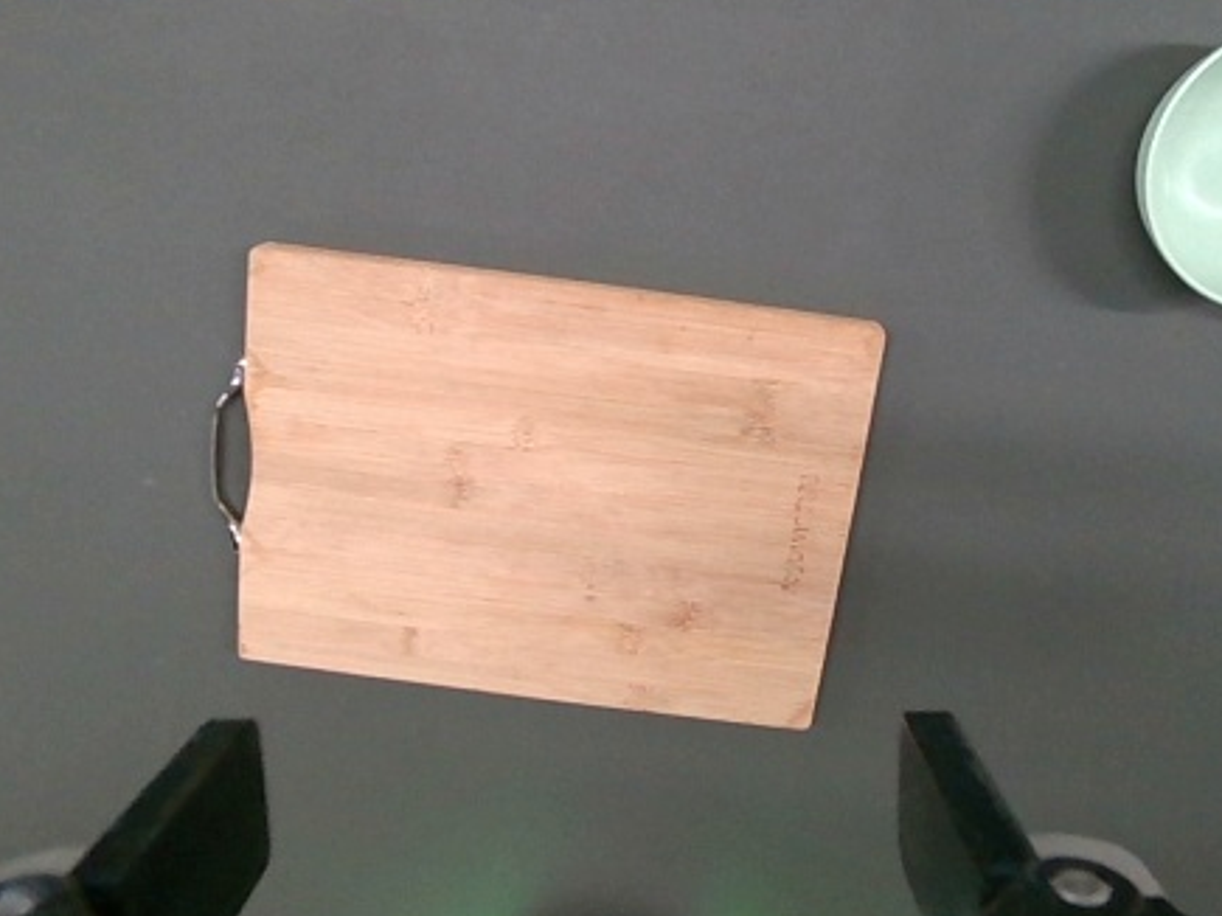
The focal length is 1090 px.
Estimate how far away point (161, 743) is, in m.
0.65
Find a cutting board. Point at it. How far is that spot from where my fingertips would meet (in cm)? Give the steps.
Where the fingertips would meet: at (586, 786), depth: about 16.4 cm
Cutting board: at (537, 487), depth: about 58.7 cm
Forward = object depth - fingertip depth = 58.7 - 16.4 = 42.3 cm
Right of the fingertips: about -5.2 cm
Down from the fingertips: about -0.1 cm
Straight-line distance = sqrt(forward^2 + right^2 + down^2) = sqrt(42.3^2 + (-5.2)^2 + (-0.1)^2) = 42.6 cm
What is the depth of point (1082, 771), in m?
0.64
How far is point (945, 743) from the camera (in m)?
0.14
